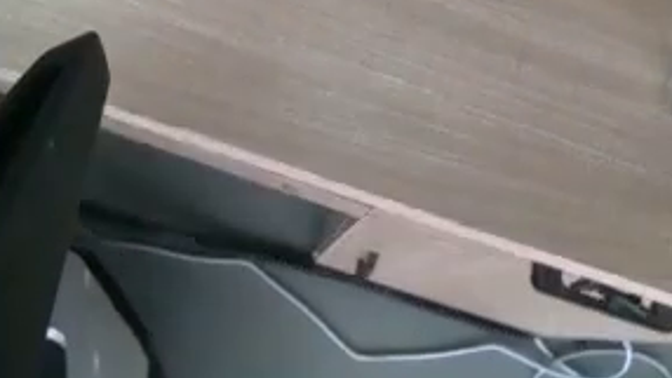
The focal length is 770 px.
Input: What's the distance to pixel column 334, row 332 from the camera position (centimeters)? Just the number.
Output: 117.1
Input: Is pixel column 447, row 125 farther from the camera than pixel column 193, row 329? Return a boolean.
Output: false
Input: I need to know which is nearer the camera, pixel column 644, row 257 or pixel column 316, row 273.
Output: pixel column 644, row 257
